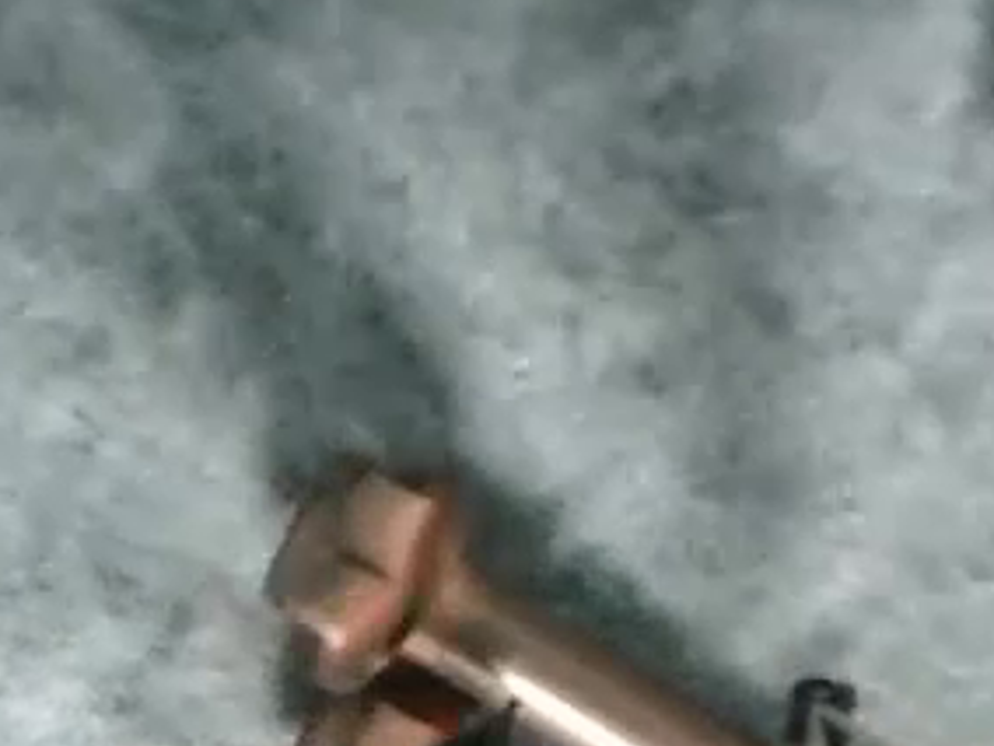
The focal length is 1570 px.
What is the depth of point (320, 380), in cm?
13.9
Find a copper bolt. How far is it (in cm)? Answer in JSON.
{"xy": [372, 572], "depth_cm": 13.3}
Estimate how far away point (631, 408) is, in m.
0.143
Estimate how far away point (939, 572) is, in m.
0.152
